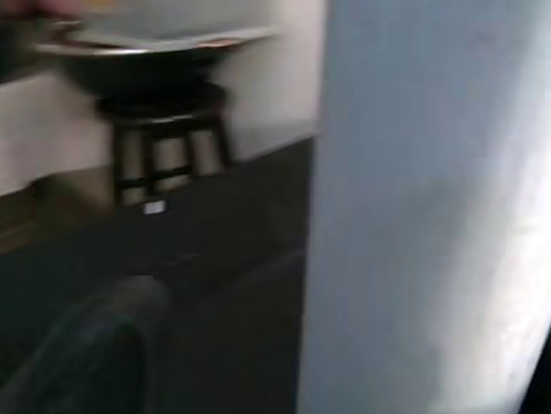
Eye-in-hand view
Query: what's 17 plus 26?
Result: it's 43
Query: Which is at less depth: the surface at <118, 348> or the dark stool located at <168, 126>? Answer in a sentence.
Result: Checking the surface at <118, 348> against the dark stool located at <168, 126>, the one with less depth is the surface at <118, 348>.
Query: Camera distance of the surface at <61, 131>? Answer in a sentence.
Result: Along the camera's viewing axis, the surface at <61, 131> is 32.1 inches out.
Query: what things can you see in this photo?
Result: there's a dark stool with a wide dark bowl-like thing on it, a small white bit, a dark surface, a pale wall and a big grey shape up close.
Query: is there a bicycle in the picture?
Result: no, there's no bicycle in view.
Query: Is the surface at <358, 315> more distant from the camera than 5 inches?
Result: No
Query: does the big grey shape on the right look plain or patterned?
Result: plain, with a bright sheen
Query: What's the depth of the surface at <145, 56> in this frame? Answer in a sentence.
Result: Along the camera's viewing axis, the surface at <145, 56> is 31.2 inches out.
